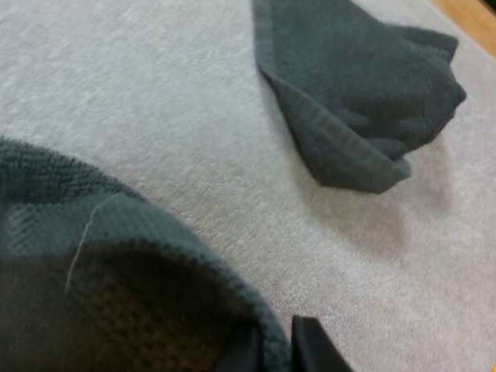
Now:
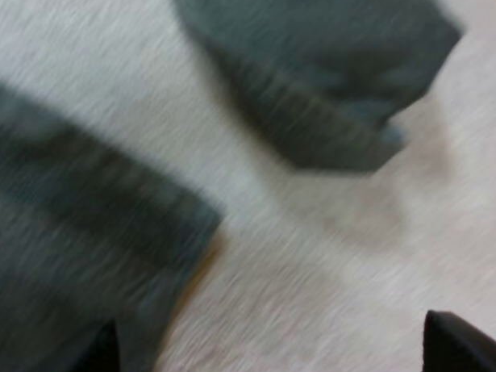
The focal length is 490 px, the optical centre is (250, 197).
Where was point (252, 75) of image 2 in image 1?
[301, 111]
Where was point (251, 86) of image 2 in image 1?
[299, 119]
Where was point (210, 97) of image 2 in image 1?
[268, 122]
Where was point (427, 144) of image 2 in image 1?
[433, 183]
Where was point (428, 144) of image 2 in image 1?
[434, 183]
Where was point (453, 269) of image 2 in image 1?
[440, 285]
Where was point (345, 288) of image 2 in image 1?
[349, 282]
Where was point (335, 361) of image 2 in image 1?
[333, 335]
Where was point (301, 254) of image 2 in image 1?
[318, 249]
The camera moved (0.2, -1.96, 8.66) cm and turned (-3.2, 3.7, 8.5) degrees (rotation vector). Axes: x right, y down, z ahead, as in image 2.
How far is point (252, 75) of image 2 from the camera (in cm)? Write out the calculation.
Same point in image 1: (301, 111)
Lens distortion: small
Without the rotation = (301, 111) rotated by (3.2, -3.7, -8.5) degrees = (254, 79)
Shift in y = 79 − 75 = 4 px, too small to triangulate
Depth ≈ 25.4 cm
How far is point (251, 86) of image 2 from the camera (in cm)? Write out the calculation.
Same point in image 1: (299, 119)
Lens distortion: small
Without the rotation = (299, 119) rotated by (3.2, -3.7, -8.5) degrees = (253, 87)
Shift in x = 253 − 251 = 2 px, too small to triangulate
Depth ≈ 25.6 cm
